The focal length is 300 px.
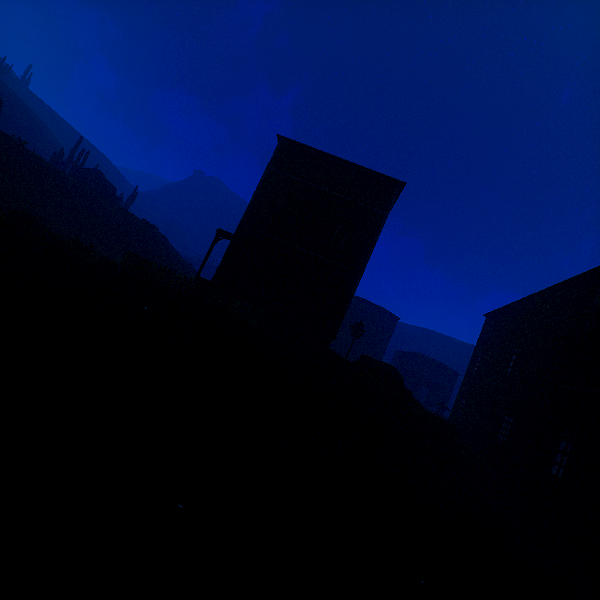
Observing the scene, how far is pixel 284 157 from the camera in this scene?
61.7 ft

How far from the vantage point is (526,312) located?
1966 centimetres

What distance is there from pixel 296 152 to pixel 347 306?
10.2 metres

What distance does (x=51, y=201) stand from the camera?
23438 millimetres

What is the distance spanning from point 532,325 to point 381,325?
1069 inches

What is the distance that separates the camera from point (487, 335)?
984 inches

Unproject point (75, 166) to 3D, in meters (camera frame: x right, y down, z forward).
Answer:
(-27.39, -16.30, 36.59)

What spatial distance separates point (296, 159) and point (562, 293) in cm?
1692

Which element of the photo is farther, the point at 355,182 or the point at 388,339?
the point at 388,339

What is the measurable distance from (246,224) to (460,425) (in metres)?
21.4

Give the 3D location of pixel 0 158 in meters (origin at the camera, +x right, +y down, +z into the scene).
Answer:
(-20.64, -9.72, 20.67)

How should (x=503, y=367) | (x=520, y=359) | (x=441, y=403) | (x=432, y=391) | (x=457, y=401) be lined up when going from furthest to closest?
(x=432, y=391) > (x=441, y=403) > (x=457, y=401) > (x=503, y=367) > (x=520, y=359)

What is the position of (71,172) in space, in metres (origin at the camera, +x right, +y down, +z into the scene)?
(-25.52, -14.20, 33.53)

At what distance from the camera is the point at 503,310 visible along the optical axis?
23.5 metres

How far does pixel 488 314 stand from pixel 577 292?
11.9 meters

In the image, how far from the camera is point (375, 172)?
59.5ft

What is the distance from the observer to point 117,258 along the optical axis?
26125 mm

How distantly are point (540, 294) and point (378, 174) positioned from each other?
494 inches

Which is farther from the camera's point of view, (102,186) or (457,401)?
(102,186)

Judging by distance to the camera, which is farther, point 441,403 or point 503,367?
point 441,403

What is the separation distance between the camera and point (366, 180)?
1833 centimetres

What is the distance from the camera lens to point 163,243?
35062mm

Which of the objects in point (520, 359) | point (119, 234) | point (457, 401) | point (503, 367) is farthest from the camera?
point (119, 234)
